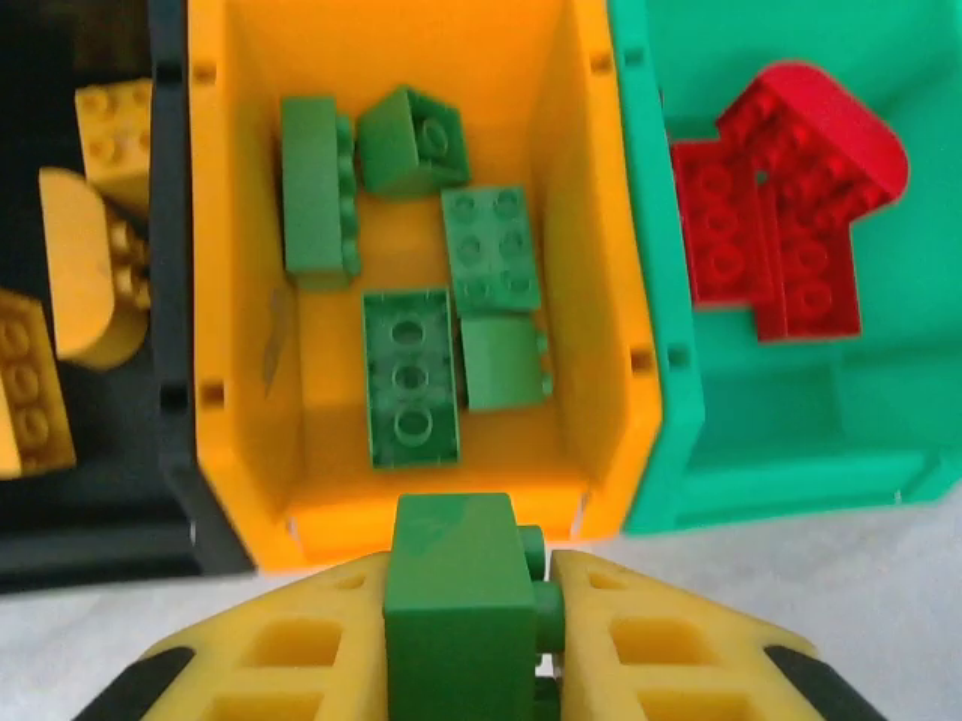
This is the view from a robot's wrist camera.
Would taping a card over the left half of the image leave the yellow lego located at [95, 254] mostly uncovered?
no
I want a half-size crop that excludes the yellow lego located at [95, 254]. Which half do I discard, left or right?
left
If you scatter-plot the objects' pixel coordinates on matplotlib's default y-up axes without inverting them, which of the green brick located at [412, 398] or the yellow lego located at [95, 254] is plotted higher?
the green brick
